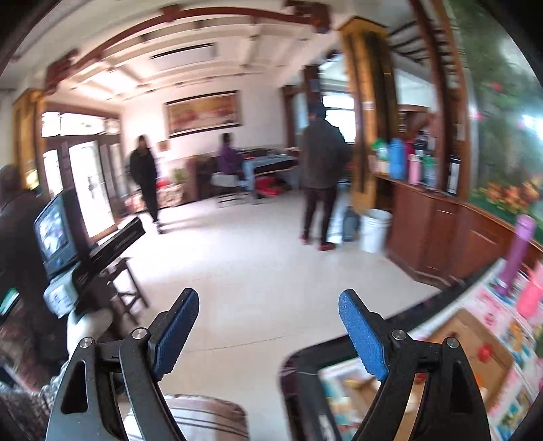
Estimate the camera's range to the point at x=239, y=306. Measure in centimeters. Approx. 141.7 cm.
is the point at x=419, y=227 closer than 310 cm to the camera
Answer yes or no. Yes.
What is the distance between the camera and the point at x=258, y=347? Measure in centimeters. Approx. 109.2 cm.
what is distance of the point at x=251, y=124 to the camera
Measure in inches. Approx. 172.5 in.
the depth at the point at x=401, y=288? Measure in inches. Approx. 53.1 in.
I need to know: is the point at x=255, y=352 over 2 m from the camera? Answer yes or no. No.
